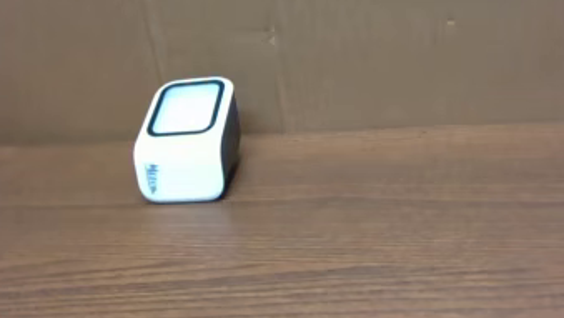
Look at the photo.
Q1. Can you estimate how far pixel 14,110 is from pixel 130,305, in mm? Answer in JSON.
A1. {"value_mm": 463}

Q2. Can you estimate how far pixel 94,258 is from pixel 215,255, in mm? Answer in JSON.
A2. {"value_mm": 111}

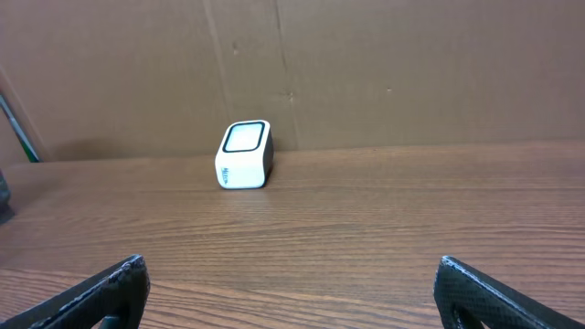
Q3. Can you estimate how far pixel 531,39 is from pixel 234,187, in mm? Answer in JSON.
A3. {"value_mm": 550}

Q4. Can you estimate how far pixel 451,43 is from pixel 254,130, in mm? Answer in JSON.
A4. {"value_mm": 375}

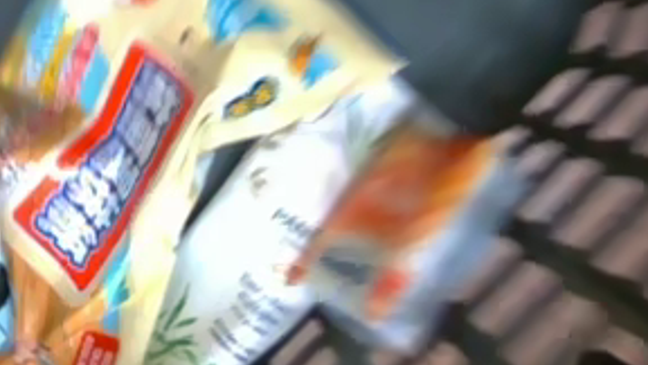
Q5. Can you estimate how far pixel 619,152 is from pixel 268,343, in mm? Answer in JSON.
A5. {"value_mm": 146}

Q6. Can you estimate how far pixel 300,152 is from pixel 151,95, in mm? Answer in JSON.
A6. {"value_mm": 63}

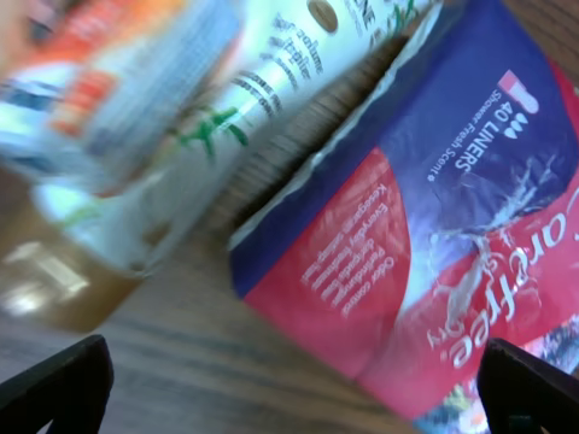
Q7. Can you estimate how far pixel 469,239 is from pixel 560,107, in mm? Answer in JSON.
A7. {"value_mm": 54}

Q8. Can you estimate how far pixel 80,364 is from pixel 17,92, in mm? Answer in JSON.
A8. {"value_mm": 68}

